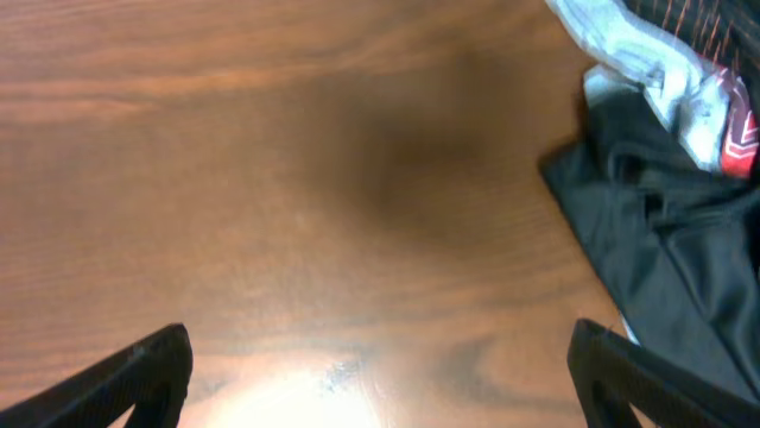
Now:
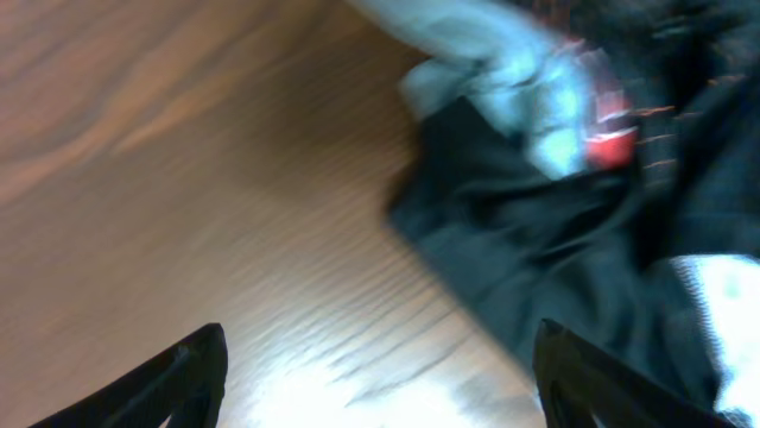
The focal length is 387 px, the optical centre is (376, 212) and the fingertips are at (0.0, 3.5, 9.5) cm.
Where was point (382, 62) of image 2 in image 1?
[565, 61]
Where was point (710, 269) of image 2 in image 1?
out of view
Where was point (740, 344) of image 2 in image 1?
out of view
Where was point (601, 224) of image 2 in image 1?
[726, 207]
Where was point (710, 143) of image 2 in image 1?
out of view
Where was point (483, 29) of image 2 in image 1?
[654, 51]
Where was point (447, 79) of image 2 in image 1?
[615, 82]
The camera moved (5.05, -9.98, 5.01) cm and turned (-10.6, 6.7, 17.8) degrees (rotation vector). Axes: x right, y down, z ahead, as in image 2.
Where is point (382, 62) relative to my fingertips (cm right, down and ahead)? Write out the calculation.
In image 1: (565, 61)
Lens distortion: small
Corrected for the turn = (565, 61) rotated by (10.6, -6.7, -17.8) degrees = (460, -68)
Parallax in y = -68 - 62 = -130 px
Pixels from centre = -68 - 212 = -280 px
Depth = (focal length * move down - pixels from centre * move ahead) / parallax = (387 * (-9.98) - (-280) * 5.01) / (-130) = (-3862.26 - (-1402.8)) / (-130) = -2459.46 / (-130) = 18.9 cm
Right of the camera = (x - centre x) * depth / focal length = (382 - 376) * 18.9 / 387 = 0.3 cm
Down from the camera = (y - centre y) * depth / focal length = (62 - 212) * 18.9 / 387 = -7.3 cm
From the fingertips = (right, down, depth) - fingertips = (0.3, -7.3, 18.9) - (0.0, 3.5, 9.5) = (0.3, -10.8, 9.4) cm
Would closing now pinch that exact spot? no
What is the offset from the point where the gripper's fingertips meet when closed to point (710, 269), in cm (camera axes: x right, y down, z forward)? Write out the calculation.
In image 1: out of view, so can't triangulate
Depth ≈ 17.2 cm
Right of the camera ≈ 15.1 cm
Down from the camera ≈ 2.6 cm
From the fingertips = (right, down, depth) - fingertips = (15.1, 2.6, 17.2) - (0.0, 3.5, 9.5) = (15.1, -0.9, 7.7) cm
Would closing now pinch that exact spot? no
